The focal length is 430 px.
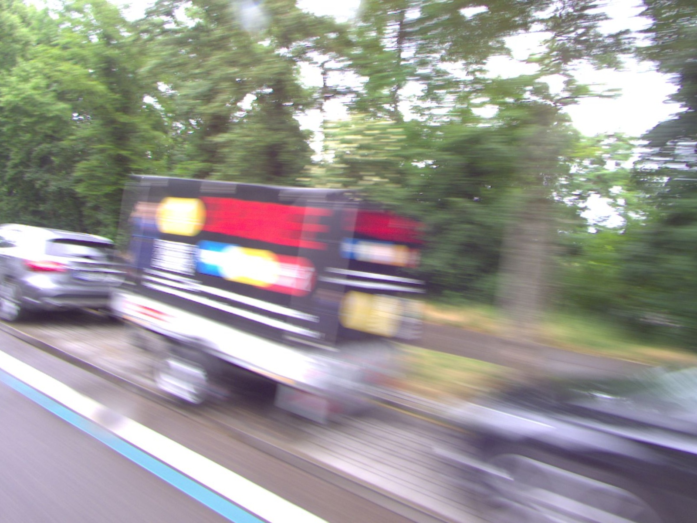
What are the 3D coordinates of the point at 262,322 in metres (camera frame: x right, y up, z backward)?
(-0.77, -0.53, -3.90)

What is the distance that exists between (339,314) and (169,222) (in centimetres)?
235

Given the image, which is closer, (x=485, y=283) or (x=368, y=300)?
(x=368, y=300)

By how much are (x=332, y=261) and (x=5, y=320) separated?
6.17 metres

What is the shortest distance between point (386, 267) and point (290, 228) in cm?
108

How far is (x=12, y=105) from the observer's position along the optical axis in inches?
732

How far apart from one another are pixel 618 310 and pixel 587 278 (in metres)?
3.02

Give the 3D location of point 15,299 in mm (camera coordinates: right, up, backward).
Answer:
(-5058, -564, -6710)

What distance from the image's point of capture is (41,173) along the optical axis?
25.7 m

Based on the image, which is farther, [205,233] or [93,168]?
[93,168]

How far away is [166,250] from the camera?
187 inches

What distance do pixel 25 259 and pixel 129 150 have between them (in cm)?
1642

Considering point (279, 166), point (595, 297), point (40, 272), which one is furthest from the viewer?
point (279, 166)

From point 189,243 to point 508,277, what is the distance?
352 inches

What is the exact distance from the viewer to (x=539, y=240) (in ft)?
17.9

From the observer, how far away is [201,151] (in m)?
17.6

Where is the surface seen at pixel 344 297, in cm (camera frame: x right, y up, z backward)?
(-4, -31, -374)

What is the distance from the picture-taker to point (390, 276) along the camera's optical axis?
14.2ft

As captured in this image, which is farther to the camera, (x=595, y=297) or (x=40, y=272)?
(x=595, y=297)

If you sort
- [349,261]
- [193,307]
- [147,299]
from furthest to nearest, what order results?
1. [147,299]
2. [193,307]
3. [349,261]

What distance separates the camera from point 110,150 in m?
19.9

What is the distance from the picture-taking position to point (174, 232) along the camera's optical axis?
474 cm

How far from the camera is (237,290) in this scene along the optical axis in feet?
13.4
